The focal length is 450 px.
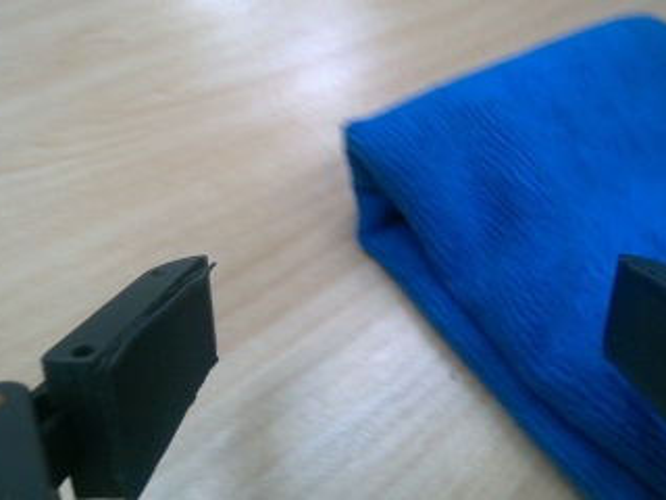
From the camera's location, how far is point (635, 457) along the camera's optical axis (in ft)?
0.28

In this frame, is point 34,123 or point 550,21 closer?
point 34,123

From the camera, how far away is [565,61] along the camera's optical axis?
15.1 cm

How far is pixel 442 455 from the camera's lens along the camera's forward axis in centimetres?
11.4

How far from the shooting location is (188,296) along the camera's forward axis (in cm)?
8.1

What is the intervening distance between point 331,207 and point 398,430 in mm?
78

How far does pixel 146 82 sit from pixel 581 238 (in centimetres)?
18.8

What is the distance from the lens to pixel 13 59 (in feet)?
0.71

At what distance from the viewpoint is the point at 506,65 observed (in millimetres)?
146

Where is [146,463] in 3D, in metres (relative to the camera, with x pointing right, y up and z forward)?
(-0.028, -0.032, 0.069)

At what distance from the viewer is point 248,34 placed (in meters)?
0.22

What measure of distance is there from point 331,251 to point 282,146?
0.05 m

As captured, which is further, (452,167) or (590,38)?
(590,38)

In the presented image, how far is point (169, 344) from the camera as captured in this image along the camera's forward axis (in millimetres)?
75

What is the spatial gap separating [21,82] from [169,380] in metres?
0.20

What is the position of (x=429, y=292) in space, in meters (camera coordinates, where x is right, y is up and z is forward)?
(0.029, -0.013, 0.132)

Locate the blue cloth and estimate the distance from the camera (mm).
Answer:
(585, 240), 123 mm

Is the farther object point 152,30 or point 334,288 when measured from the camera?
point 152,30
